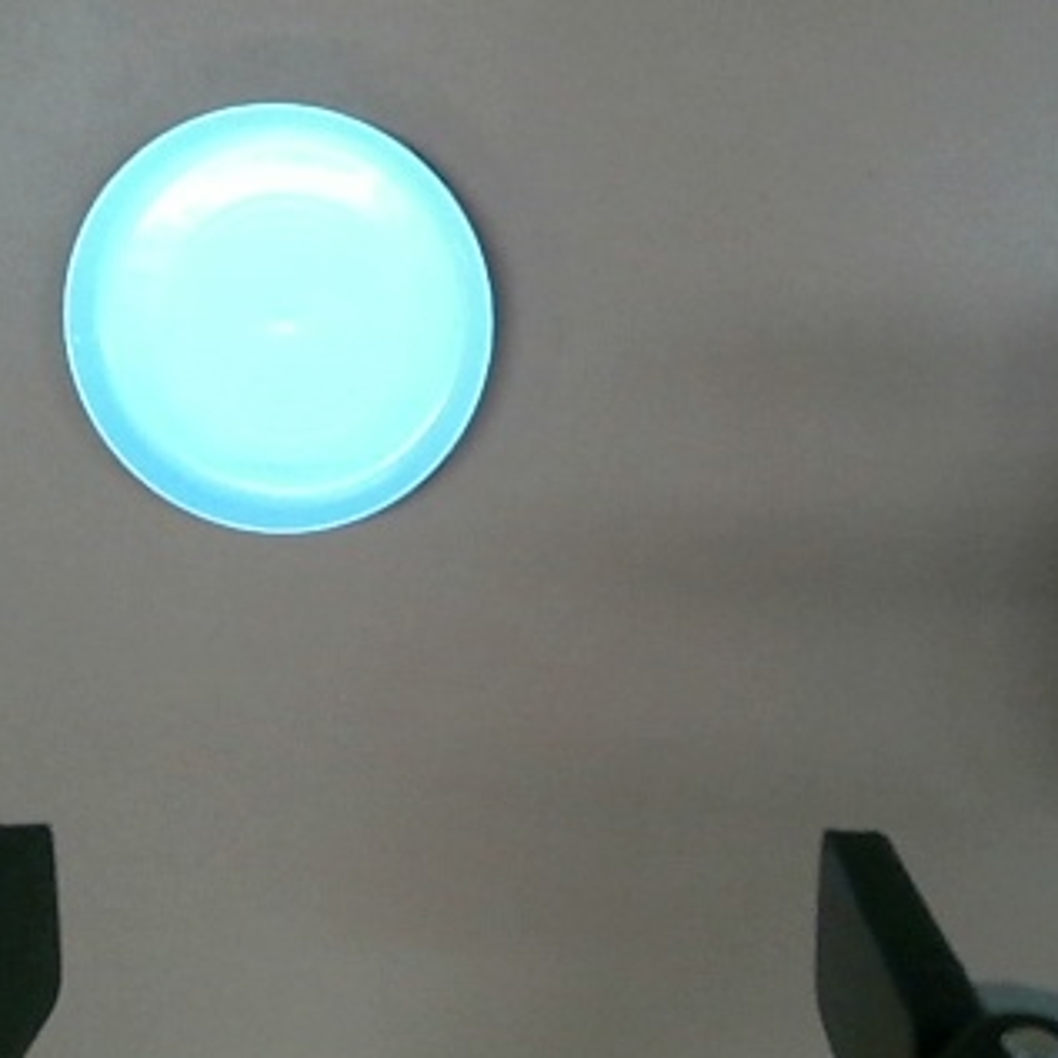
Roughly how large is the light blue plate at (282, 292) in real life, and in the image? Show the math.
Actual size ≈ 18.5 cm
Edges: (278, 105), (278, 532)
Size in the image = 532 - 105 = 427 px
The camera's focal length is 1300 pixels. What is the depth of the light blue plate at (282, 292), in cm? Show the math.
Depth = focal length * actual size / size in the image = 1300 * 18.5 / 427 = 56.3 cm
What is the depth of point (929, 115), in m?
0.562
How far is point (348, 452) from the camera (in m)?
0.576
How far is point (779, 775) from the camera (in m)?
0.604
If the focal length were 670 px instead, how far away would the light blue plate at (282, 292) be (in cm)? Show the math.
Depth = focal length * actual size / size in the image = 670 * 18.5 / 427 = 29.0 cm
